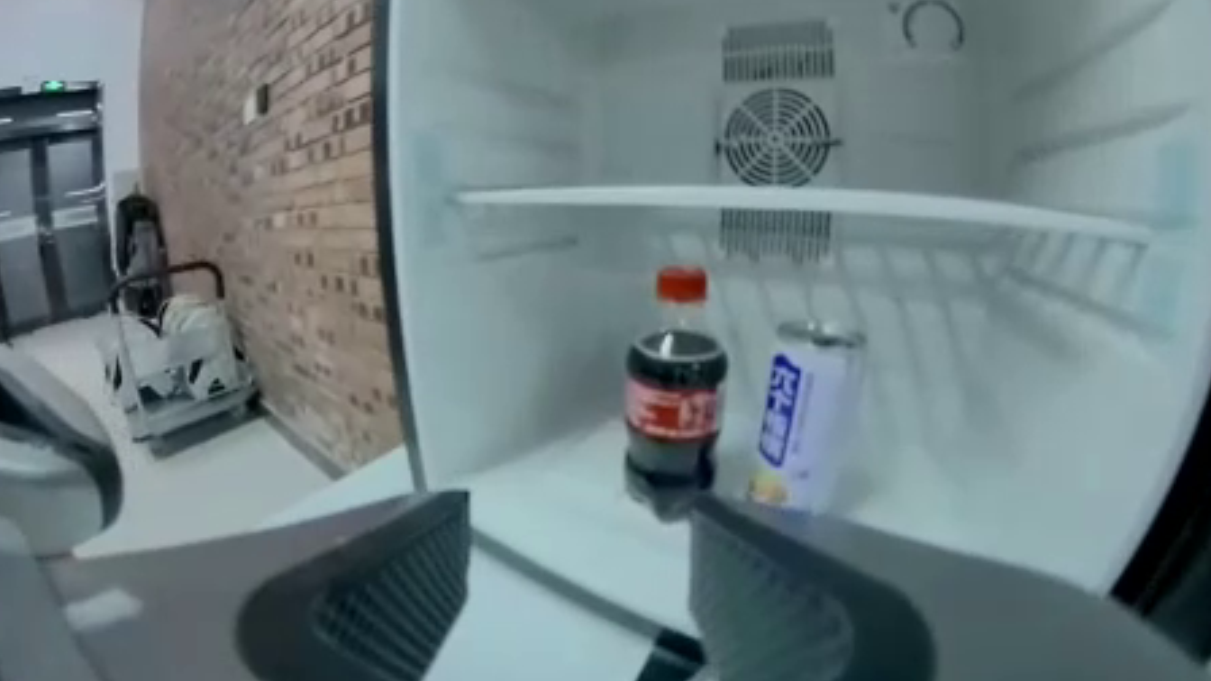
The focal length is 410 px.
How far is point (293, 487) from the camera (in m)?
1.35
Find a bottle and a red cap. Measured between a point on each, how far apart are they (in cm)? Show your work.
Bottle: at (677, 368), depth ≈ 21.5 cm
Red cap: at (682, 282), depth ≈ 21.8 cm
Offset across the image ≈ 4.7 cm
Depth offset = 21.8 - 21.5 = 0.3 cm
Distance = sqrt(offset across the image^2 + depth offset^2) = sqrt(4.7^2 + 0.3^2) = 4.7 cm
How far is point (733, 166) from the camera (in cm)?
30.1
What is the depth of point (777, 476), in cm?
19.9
